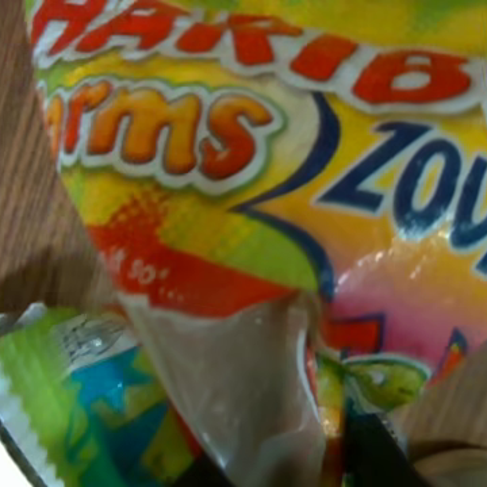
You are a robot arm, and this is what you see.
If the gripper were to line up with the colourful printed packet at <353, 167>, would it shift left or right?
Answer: right
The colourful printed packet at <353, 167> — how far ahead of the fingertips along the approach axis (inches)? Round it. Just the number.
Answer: 2
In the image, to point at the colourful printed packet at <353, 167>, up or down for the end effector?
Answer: up
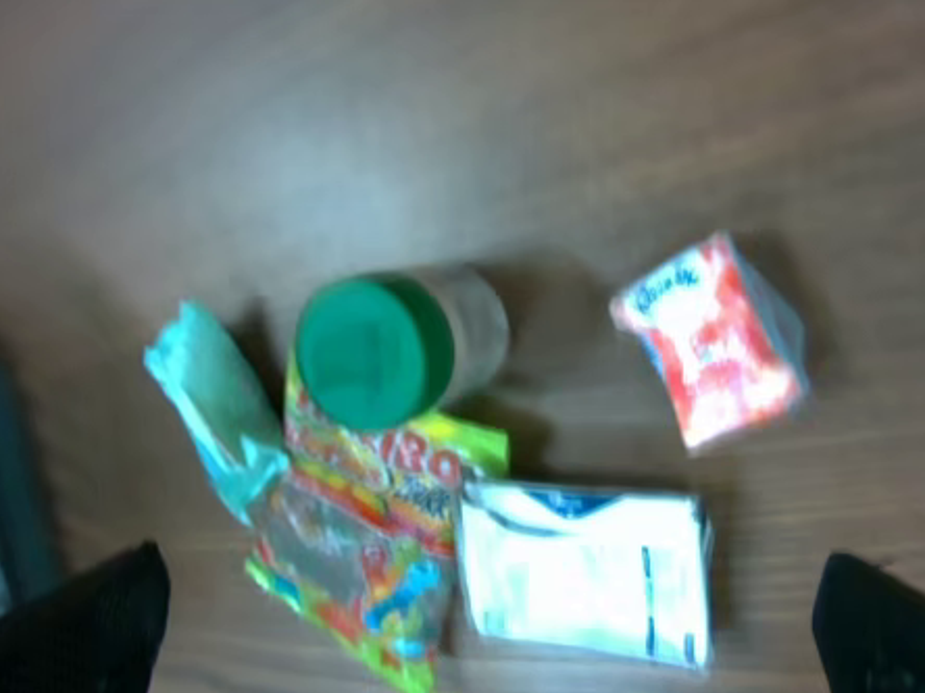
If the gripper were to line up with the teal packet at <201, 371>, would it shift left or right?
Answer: left
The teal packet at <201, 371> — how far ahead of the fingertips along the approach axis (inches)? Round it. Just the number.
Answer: 11
